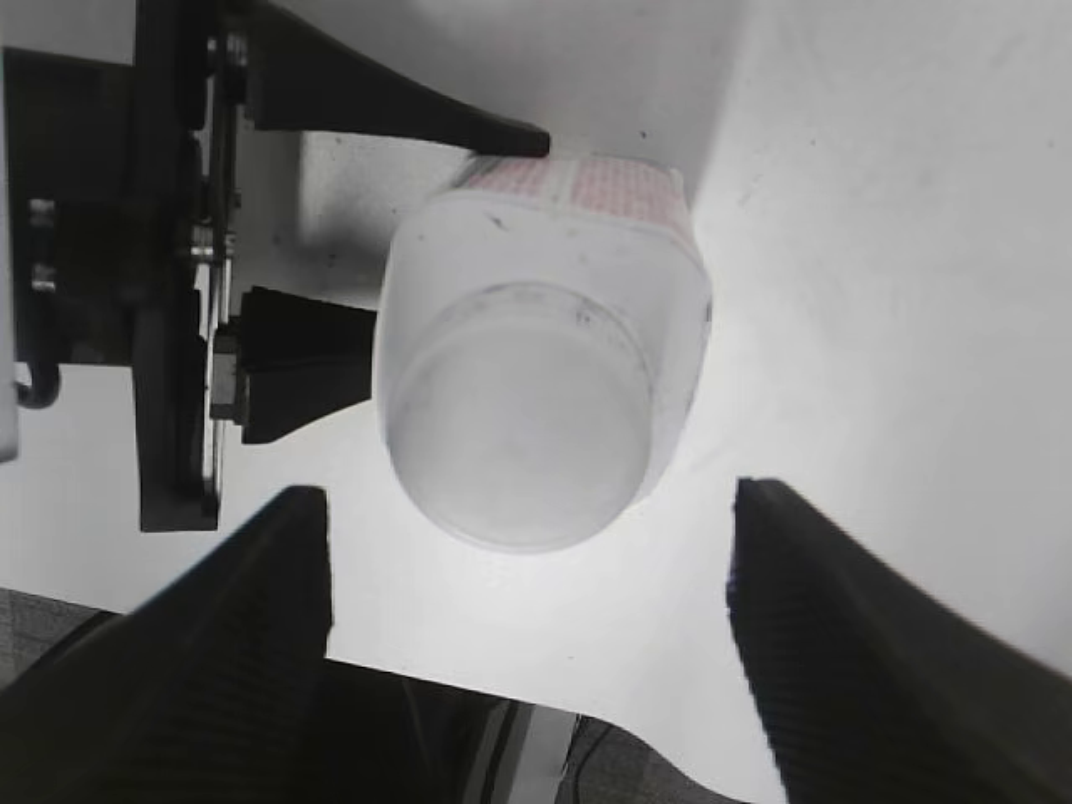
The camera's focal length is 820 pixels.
1. the cap how wide
Answer in inches. Format: JSON
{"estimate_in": 1.5}
2. Please report the distance between the lens and the bottle. Answer in inches. Format: JSON
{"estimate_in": 5.3}
3. Estimate, in the real 3D scene, the distance from the cap located at [515, 417] to the bottle located at [672, 302]. Answer in inches. Format: JSON
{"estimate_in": 1.4}
